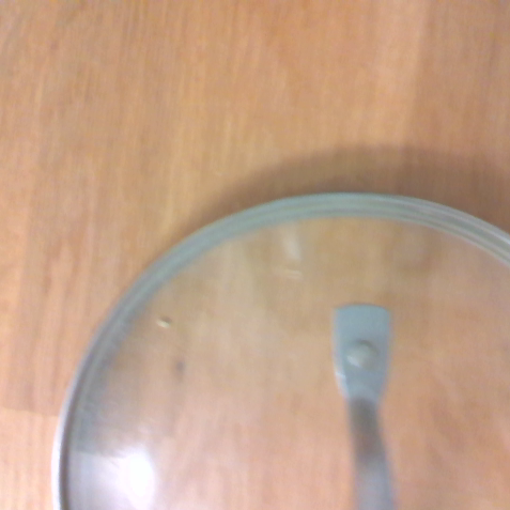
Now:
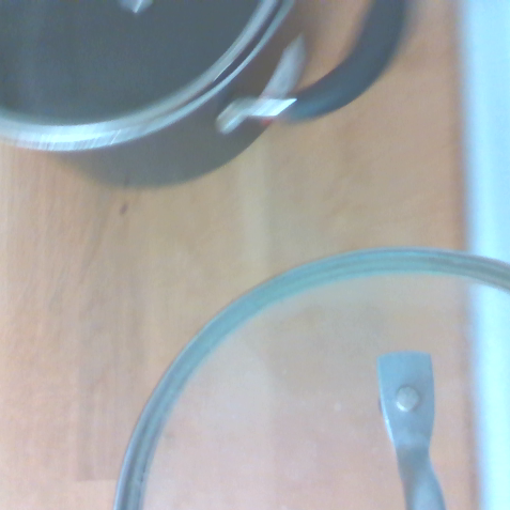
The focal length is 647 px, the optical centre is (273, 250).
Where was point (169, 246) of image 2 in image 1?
[239, 20]
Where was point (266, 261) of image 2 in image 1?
[418, 94]
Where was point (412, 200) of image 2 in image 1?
out of view
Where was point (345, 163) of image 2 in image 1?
out of view
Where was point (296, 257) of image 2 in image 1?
[477, 99]
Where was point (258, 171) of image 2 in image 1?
out of view
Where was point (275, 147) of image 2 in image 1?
out of view
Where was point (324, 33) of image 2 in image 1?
out of view
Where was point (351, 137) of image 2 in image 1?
out of view
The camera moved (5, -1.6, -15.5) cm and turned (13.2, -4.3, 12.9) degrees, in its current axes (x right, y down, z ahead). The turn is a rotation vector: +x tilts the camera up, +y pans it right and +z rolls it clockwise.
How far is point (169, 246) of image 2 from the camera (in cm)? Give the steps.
Same point in image 1: (239, 20)
Lens distortion: small
With the camera's turn undone = (239, 20) rotated by (-13.2, 4.3, -12.9) degrees = (256, 184)
Parallax in x = 256 - 169 = 87 px
Pixels from centre = 256 - 273 = -17 px
Depth = (focal length × move right - pixels from centre × move ahead) / parallax = (647 × 5 - (-17) × (-15.5)) / 87 = (3235 - 263.5) / 87 = 2971.5 / 87 = 34.2 cm
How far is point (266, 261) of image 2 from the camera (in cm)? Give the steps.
Same point in image 1: (418, 94)
Lens distortion: small
With the camera's turn undone = (418, 94) rotated by (-13.2, 4.3, -12.9) degrees = (442, 210)
Parallax in x = 442 - 266 = 176 px
Pixels from centre = 442 - 273 = 169 px
Depth = (focal length × move right - pixels from centre × move ahead) / parallax = (647 × 5 - 169 × (-15.5)) / 176 = (3235 - (-2619.5)) / 176 = 5854.5 / 176 = 33.3 cm
